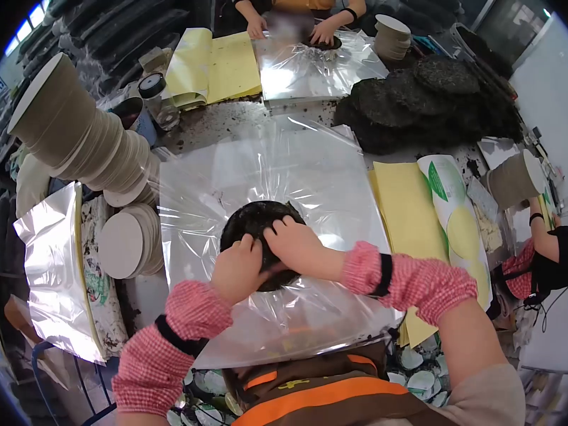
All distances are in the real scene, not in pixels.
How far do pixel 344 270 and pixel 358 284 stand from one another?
31 mm

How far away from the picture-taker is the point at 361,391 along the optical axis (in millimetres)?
184

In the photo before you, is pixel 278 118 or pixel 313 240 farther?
pixel 278 118

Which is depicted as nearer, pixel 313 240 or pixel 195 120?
pixel 313 240

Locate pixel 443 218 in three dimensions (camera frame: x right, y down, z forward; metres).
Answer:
(0.430, 0.011, 0.476)

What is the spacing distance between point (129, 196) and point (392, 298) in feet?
1.81

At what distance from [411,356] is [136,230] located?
1262 millimetres

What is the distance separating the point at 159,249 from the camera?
43.8cm

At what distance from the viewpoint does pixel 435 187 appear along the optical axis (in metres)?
0.49

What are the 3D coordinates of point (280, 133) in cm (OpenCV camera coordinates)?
(-0.9, -20.9, 55.2)

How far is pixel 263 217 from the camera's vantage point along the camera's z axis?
1.564ft

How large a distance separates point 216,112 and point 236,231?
394 mm

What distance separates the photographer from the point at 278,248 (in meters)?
0.37

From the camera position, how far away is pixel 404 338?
0.43 meters

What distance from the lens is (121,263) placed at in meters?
0.37

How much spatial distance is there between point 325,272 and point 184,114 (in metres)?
0.61

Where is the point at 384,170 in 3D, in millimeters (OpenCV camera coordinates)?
(243, -105, 488)

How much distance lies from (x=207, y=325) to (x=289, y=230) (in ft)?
0.69

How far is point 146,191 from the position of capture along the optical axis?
0.46 m

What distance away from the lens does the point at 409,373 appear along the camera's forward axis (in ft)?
2.53
